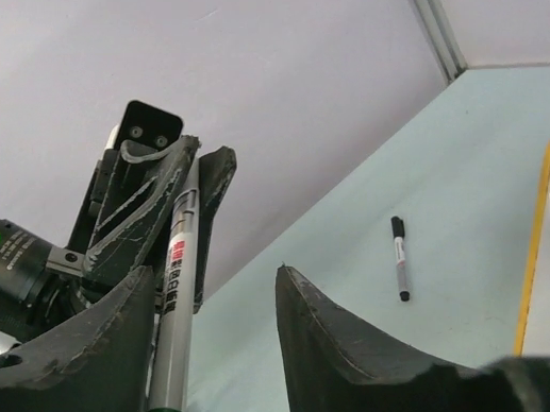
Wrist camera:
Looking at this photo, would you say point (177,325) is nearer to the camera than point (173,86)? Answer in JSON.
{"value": true}

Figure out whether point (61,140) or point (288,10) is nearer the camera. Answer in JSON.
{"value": "point (61,140)"}

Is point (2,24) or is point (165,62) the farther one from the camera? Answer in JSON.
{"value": "point (165,62)"}

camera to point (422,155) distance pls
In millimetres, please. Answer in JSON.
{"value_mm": 714}

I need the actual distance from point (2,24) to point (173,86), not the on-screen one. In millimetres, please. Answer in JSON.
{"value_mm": 244}

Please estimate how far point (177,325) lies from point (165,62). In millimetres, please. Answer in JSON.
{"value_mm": 616}

